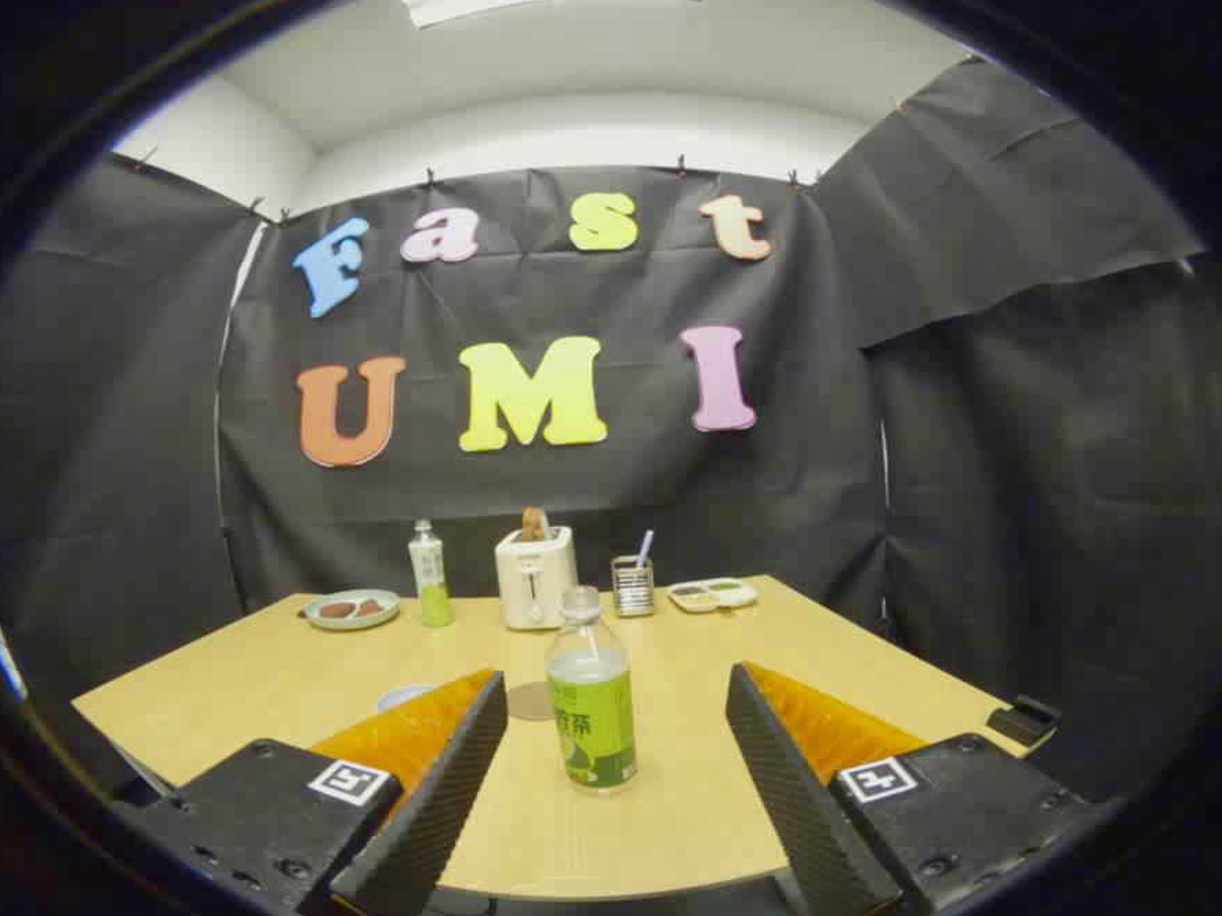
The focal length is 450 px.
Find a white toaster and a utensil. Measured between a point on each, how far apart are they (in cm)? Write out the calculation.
White toaster: pixel (537, 575), depth ~ 69.0 cm
Utensil: pixel (633, 588), depth ~ 77.0 cm
Gap in the image plane ~ 16.1 cm
Depth gap = 77.0 - 69.0 = 8.0 cm
Distance = sqrt(gap in the image plane**2 + depth gap**2) = sqrt(16.1**2 + 8.0**2) = 18.0 cm
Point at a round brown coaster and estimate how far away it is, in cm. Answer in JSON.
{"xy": [530, 701], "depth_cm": 45.3}
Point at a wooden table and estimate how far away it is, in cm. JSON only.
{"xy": [665, 814], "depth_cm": 24.7}
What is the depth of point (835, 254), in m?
0.991
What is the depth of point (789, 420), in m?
1.032
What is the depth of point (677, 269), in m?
1.031
